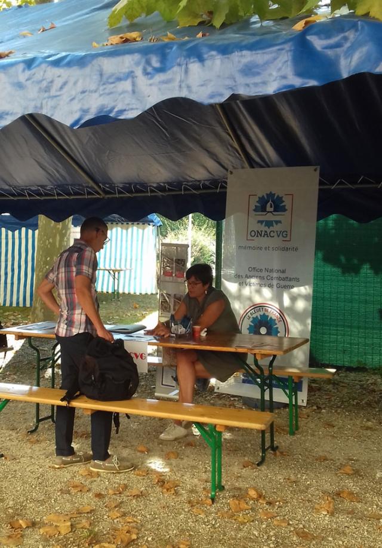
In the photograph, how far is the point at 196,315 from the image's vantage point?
5.27 m

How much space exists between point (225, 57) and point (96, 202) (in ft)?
15.9

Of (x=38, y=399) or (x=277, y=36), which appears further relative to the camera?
(x=38, y=399)

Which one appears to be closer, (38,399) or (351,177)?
(38,399)

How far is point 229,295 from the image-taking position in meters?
5.71

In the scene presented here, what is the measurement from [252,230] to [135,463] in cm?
256

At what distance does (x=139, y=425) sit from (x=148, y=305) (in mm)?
10232

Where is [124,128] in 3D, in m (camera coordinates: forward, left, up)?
(5.39, 0.65, 1.42)

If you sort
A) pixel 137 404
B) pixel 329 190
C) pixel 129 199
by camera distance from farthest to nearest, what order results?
pixel 129 199, pixel 329 190, pixel 137 404

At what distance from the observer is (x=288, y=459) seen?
14.1ft

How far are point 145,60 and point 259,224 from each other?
2825mm

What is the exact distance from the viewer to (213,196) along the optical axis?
6.89 m

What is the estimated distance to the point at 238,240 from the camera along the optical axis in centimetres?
566

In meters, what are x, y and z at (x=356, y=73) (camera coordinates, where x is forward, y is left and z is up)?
(2.54, -0.76, 0.92)

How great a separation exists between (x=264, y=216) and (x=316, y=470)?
2502 mm

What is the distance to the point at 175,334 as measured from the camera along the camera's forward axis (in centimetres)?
495

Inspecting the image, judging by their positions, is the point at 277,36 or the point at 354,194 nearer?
the point at 277,36

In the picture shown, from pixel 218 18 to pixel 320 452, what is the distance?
3344 millimetres

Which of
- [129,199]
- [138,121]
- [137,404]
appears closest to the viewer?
[137,404]

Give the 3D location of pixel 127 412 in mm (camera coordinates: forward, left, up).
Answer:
(3691, 426, -928)

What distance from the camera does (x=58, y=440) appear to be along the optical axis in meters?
4.12

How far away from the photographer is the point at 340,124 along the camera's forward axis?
4.73m

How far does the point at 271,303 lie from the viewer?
549 cm
